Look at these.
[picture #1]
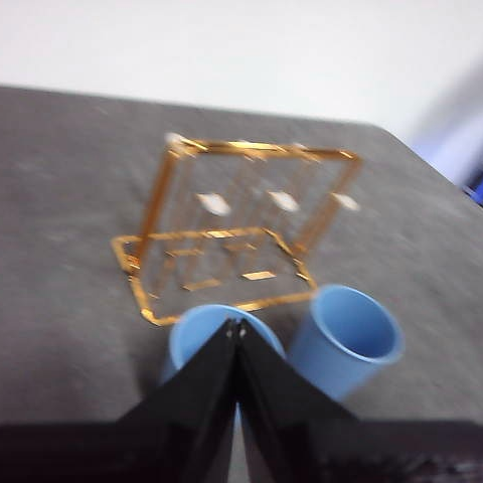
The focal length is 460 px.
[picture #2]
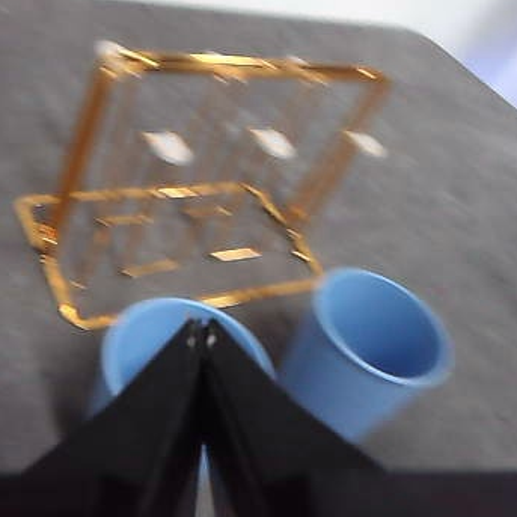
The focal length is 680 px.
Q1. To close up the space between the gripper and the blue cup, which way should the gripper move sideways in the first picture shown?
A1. Right.

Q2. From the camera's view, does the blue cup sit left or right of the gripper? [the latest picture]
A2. Right.

